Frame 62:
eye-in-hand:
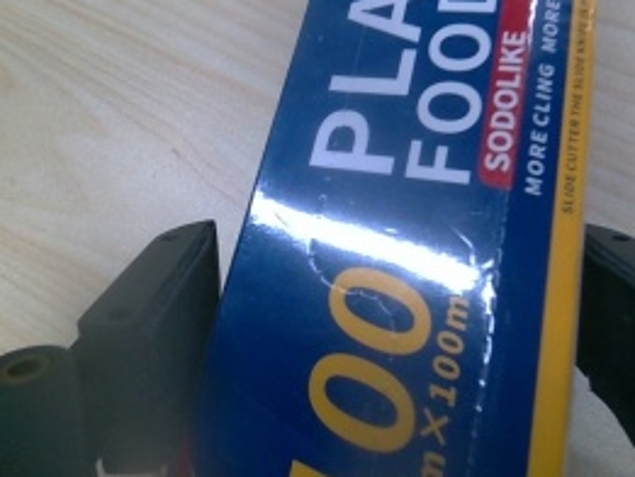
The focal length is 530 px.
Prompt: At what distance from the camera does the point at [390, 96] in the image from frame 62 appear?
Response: It's about 0.075 m away.

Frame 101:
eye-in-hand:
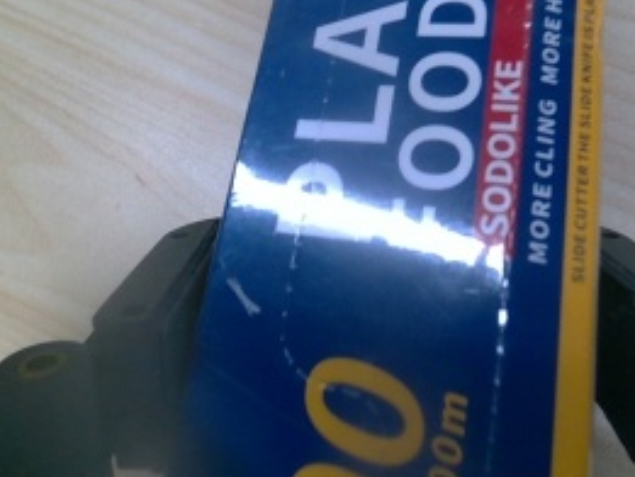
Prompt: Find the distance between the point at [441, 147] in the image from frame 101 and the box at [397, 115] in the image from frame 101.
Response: Looks like 0.008 m.

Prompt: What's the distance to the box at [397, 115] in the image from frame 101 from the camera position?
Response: The camera is 0.077 m from the box at [397, 115] in the image from frame 101.

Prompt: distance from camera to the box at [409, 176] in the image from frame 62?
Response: Its depth is about 0.070 m.

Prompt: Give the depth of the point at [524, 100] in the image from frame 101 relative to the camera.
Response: 0.072 m.

